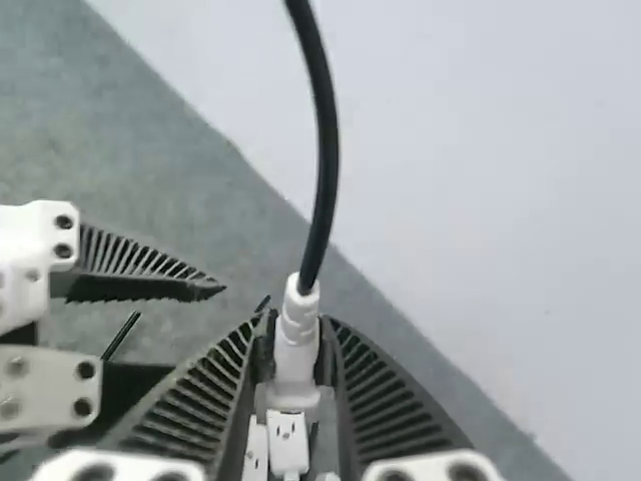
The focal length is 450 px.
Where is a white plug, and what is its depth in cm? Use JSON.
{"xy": [285, 428], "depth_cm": 33.8}
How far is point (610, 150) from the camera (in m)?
0.357
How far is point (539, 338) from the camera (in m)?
0.460
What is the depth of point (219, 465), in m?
0.078
